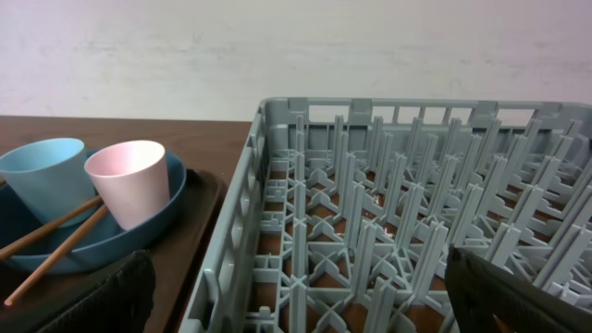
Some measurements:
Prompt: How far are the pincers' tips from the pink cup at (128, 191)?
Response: approx. 25.4cm

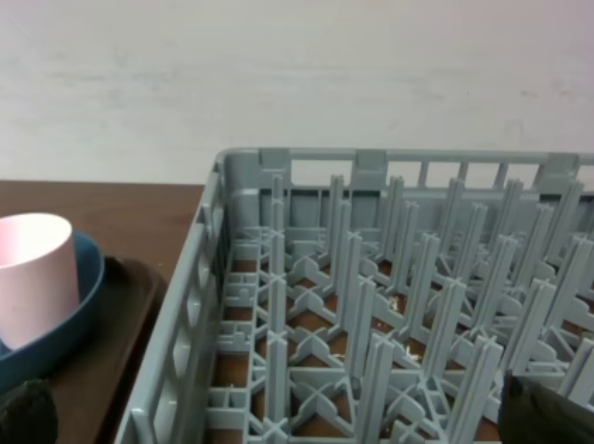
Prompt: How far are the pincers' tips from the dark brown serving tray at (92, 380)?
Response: approx. 25.4cm

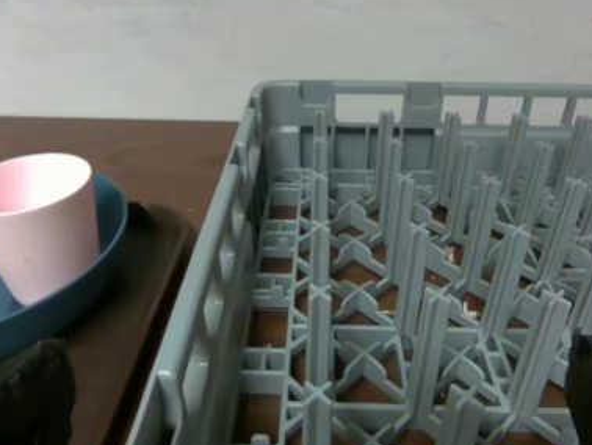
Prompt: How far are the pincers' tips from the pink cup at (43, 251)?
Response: approx. 25.7cm

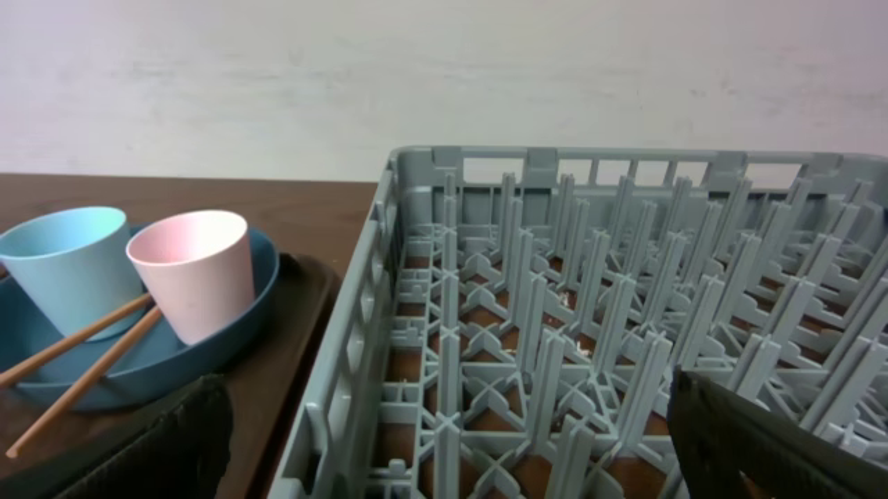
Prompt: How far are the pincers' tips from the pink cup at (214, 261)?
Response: approx. 24.4cm

